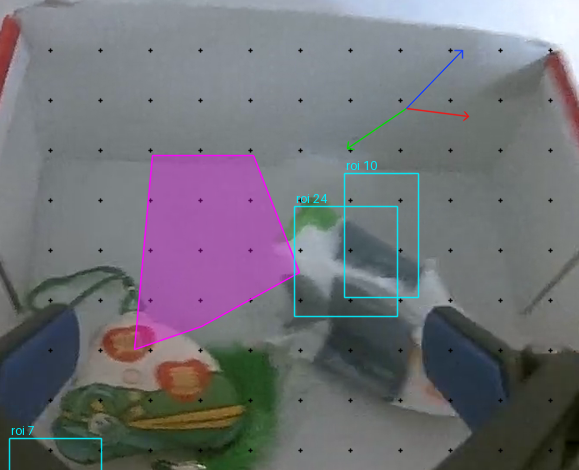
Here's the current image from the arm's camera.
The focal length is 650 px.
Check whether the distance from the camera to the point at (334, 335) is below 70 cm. yes
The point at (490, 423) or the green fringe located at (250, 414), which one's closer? the point at (490, 423)
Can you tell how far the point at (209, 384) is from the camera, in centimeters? 26.7 cm
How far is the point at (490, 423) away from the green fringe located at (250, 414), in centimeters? 21.4 cm
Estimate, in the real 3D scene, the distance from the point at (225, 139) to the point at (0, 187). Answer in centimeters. 13.3 cm
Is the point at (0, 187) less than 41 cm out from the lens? yes
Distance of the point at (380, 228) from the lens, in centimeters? 36.1 cm
